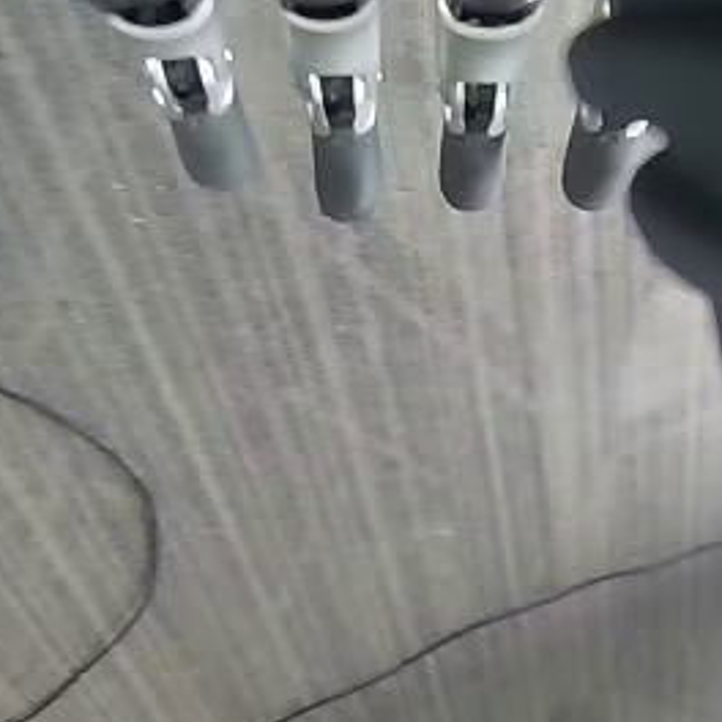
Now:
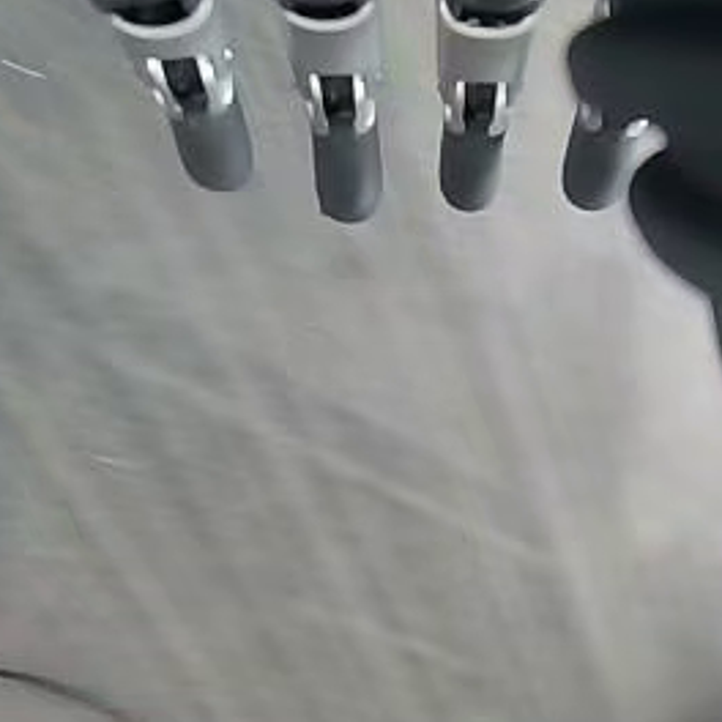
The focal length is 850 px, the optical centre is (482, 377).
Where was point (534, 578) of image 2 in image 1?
[516, 416]
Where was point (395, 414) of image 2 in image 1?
[416, 233]
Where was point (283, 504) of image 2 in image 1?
[292, 295]
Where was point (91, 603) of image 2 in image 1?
[98, 346]
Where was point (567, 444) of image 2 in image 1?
[577, 299]
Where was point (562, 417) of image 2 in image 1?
[578, 271]
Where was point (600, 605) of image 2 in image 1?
[571, 454]
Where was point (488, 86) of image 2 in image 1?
on the gripper
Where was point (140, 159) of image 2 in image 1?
out of view
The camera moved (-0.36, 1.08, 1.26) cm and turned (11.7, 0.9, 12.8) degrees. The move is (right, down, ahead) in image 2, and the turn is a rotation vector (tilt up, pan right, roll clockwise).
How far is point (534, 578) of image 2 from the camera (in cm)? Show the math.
Same point in image 1: (516, 416)
Lens distortion: small
Corrected for the turn = (516, 416) rotated by (-11.7, -0.9, -12.8) degrees = (531, 585)
Shift in y = 585 − 578 = 7 px, too small to triangulate
Estimated depth ≈ 94.2 cm
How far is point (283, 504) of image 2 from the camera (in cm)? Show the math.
Same point in image 1: (292, 295)
Lens distortion: small
Corrected for the turn = (292, 295) rotated by (-11.7, -0.9, -12.8) degrees = (283, 514)
Shift in y = 514 − 504 = 10 px
Pixels from centre = 514 − 377 = 137 px
Depth = (focal length × move down − pixels from centre × move ahead) / shift = (850 × 1.08 − 137 × 1.26) / 10 = (918 − 172.62) / 10 = 745.38 / 10 = 74.5 cm
